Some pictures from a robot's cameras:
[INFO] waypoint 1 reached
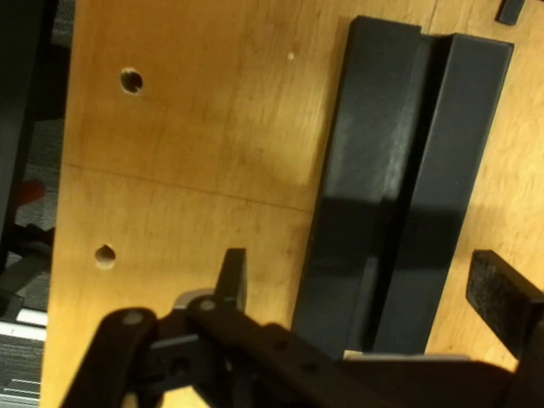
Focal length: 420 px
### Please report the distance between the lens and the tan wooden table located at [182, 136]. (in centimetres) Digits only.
18.3

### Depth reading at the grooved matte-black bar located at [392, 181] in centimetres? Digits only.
18.3

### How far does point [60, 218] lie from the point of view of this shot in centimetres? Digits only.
19.2

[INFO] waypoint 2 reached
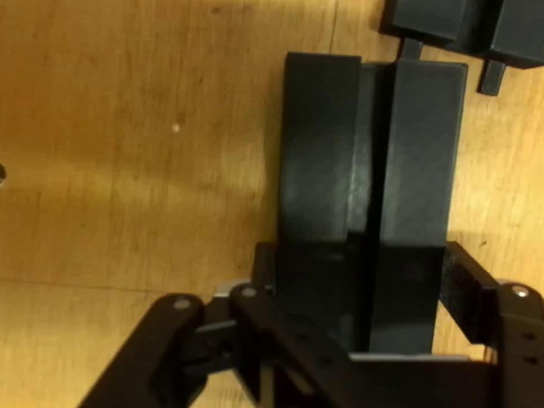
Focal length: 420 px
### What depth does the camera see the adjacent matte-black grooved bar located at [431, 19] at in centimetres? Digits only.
14.7

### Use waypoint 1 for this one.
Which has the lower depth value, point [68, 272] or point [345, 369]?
point [345, 369]

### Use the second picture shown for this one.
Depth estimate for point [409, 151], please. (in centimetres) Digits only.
14.9

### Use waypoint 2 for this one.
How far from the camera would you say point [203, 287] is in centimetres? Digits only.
16.9

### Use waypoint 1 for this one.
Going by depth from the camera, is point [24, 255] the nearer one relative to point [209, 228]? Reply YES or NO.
NO

